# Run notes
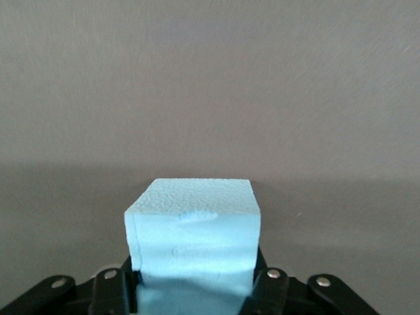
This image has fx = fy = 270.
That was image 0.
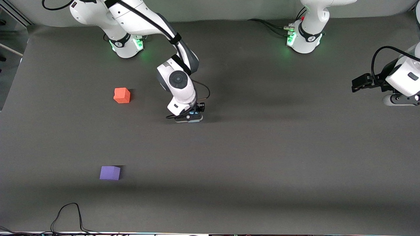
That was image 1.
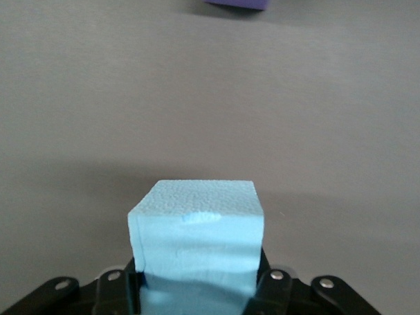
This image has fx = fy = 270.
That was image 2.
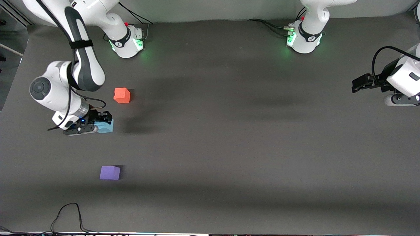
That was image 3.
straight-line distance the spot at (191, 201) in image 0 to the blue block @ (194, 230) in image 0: 0.017 m
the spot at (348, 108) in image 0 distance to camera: 0.171 m
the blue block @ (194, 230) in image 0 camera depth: 0.118 m
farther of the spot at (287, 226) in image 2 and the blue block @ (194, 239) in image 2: the spot at (287, 226) in image 2
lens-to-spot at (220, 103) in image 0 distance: 0.173 m
